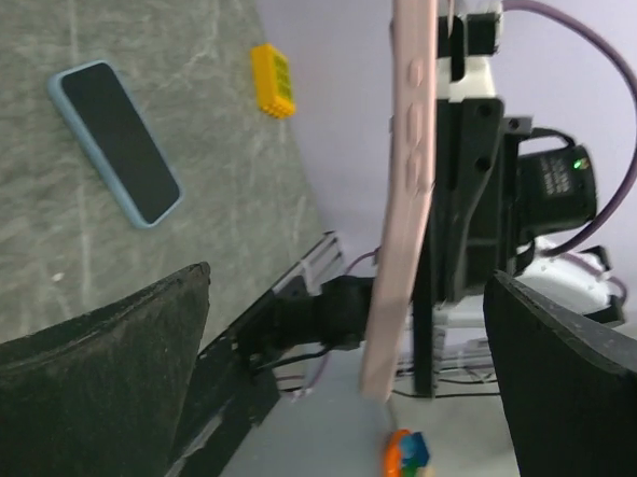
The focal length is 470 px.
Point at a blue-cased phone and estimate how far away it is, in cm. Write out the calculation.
Pixel: (88, 94)
Edge pixels: (73, 68), (166, 216)
Size in the image = √((166 − 73)² + (216 − 68)²) = 175 px
True size ≈ 15.0 cm
Distance = focal length × true size / size in the image = 470 × 15.0 / 175 = 40.3 cm
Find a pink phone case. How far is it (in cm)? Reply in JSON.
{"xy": [409, 84], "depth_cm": 13.6}
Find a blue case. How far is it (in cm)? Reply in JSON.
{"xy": [56, 94], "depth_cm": 37.4}
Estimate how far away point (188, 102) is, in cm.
54.9
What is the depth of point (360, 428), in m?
0.841
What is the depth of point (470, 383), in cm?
88.0
